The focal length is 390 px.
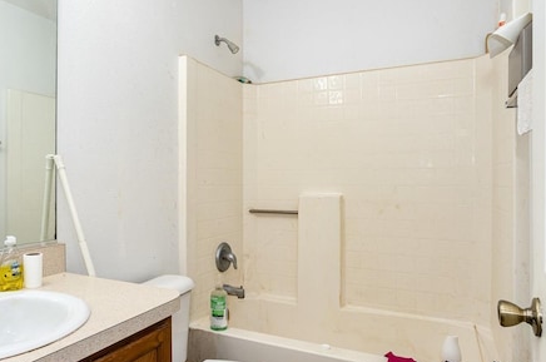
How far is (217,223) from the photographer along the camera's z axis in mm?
2221

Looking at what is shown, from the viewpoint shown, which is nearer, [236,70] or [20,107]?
[20,107]

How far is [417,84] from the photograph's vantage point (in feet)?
7.33

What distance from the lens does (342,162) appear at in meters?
2.38

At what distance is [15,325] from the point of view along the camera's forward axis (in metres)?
0.95

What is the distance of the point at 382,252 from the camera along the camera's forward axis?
2.30 metres

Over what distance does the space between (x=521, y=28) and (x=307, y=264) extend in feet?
5.18

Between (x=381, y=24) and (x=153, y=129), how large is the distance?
1491 millimetres

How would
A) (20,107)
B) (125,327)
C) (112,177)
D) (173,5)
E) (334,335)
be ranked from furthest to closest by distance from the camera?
(334,335), (173,5), (112,177), (20,107), (125,327)

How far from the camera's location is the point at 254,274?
254 cm

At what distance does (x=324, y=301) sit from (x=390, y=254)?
47cm

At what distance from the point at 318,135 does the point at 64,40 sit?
152 cm

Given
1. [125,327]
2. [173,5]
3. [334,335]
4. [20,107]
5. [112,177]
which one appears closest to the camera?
[125,327]

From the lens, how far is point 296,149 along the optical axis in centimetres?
249

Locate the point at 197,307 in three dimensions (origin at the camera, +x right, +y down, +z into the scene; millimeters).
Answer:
(-407, 674, 2018)

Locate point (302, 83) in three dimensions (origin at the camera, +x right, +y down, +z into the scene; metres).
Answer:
(0.18, -0.62, 2.47)

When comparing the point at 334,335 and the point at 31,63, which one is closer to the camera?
the point at 31,63

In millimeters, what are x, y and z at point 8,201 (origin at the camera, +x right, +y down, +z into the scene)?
(-837, 63, 1145)

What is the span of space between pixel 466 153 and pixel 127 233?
1782mm

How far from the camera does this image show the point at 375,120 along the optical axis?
2.32m

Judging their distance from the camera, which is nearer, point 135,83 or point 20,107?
point 20,107

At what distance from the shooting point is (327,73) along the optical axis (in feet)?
8.04

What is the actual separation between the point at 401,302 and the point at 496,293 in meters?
0.48
